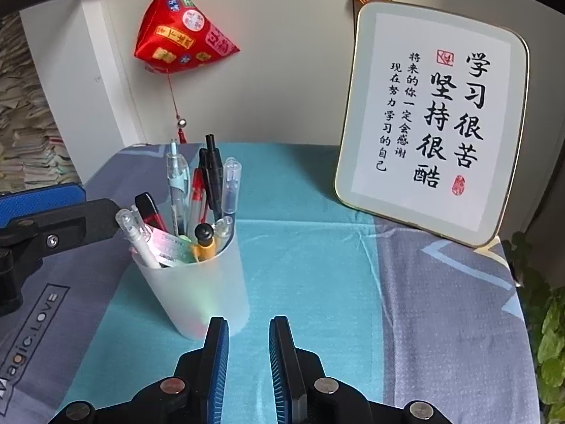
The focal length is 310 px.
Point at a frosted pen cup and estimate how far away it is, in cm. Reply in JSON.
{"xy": [194, 293], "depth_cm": 19.9}
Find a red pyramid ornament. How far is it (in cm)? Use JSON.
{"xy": [177, 38], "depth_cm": 44.7}
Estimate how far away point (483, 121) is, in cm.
22.9
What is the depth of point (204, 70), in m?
0.595
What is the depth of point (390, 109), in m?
0.280
